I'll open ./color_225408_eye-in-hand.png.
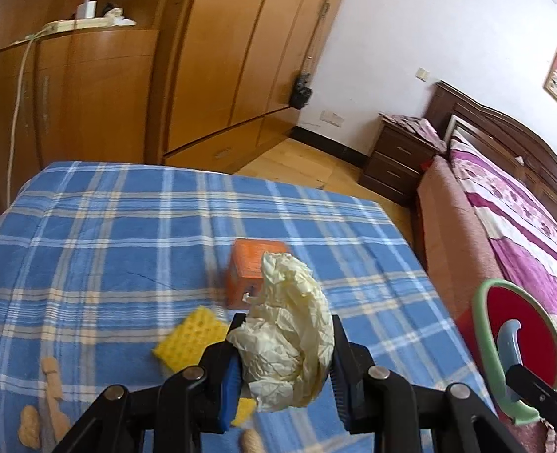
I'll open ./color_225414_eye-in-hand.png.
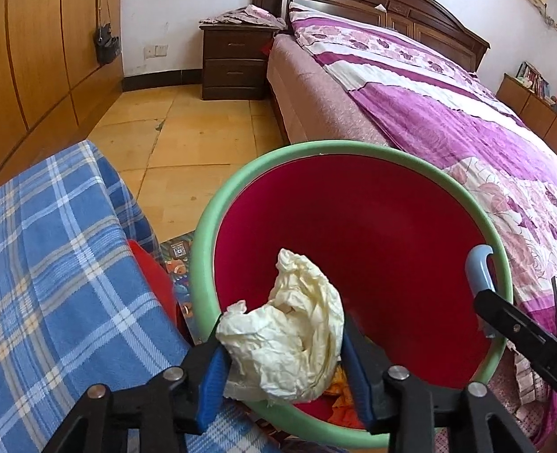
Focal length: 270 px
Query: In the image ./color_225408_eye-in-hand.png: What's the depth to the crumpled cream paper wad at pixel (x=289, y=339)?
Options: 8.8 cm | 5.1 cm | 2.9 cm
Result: 8.8 cm
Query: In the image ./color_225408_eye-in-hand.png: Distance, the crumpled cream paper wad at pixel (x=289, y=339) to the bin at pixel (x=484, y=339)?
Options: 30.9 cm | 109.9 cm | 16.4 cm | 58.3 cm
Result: 30.9 cm
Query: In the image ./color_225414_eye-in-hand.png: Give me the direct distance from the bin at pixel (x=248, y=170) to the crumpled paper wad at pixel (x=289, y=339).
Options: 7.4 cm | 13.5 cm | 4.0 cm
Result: 13.5 cm
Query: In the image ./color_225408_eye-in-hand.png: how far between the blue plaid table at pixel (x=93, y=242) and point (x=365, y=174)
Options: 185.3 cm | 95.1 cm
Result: 185.3 cm
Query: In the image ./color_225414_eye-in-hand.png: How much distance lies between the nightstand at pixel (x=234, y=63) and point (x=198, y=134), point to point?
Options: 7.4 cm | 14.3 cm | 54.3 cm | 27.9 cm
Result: 54.3 cm
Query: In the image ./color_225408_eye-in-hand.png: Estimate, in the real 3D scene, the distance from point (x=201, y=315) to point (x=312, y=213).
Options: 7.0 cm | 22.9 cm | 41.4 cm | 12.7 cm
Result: 22.9 cm
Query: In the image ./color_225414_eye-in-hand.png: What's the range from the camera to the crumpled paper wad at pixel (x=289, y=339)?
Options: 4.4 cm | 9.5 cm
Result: 9.5 cm
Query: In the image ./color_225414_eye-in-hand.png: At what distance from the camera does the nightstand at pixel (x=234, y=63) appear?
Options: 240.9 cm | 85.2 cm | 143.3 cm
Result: 143.3 cm
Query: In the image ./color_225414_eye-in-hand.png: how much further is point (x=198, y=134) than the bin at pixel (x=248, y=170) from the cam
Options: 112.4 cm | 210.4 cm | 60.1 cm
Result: 112.4 cm
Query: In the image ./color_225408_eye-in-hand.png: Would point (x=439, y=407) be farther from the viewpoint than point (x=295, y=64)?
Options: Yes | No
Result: No
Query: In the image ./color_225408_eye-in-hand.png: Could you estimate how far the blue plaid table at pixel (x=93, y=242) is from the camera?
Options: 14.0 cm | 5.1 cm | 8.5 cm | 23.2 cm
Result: 23.2 cm
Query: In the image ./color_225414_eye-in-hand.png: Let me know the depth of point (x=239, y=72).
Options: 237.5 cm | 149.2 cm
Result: 149.2 cm
